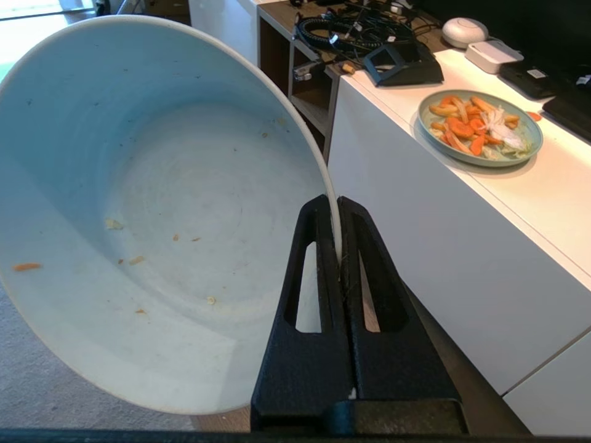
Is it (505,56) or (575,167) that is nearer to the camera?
(575,167)

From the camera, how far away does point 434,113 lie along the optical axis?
673mm

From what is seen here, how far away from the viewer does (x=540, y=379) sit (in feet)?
1.91

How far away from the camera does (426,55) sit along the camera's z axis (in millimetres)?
745

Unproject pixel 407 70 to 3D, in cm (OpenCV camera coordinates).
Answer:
(20.7, -28.1, 73.3)

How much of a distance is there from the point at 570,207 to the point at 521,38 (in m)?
0.50

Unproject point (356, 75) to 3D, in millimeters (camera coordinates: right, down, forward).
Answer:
(116, -281, 762)

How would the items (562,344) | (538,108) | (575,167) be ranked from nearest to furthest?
(562,344) → (575,167) → (538,108)

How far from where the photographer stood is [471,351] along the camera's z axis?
70.2 centimetres

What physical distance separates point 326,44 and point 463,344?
651 mm

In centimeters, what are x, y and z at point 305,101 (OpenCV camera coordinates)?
(2.3, -29.0, 95.7)

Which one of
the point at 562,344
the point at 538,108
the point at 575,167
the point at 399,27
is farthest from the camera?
the point at 399,27

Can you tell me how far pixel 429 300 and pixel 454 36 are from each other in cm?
57.8

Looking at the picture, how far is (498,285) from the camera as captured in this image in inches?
23.32

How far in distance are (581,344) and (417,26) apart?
0.75m

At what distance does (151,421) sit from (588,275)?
73.9cm

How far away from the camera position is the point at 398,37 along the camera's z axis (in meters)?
0.84

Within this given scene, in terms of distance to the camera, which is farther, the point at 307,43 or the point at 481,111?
the point at 307,43

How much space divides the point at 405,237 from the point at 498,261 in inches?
8.18

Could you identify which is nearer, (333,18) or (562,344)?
(562,344)

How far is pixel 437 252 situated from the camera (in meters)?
0.69

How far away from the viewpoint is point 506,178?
590mm

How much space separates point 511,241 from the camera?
21.34 inches
